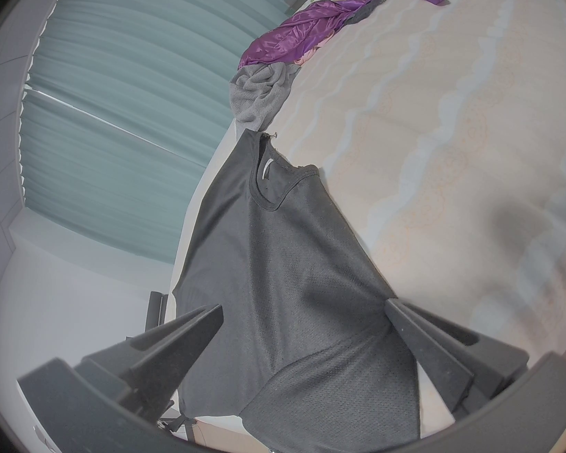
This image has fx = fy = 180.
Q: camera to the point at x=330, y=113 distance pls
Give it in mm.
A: About 171 millimeters.
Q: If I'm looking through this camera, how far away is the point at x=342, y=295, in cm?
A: Its depth is about 9.9 centimeters.
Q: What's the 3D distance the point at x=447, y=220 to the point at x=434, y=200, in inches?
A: 0.5 inches or so.
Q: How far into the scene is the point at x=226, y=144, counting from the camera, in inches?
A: That's 31.5 inches.
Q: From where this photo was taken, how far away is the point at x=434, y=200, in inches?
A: It's about 2.8 inches away.
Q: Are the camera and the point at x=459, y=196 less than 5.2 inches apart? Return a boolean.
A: True
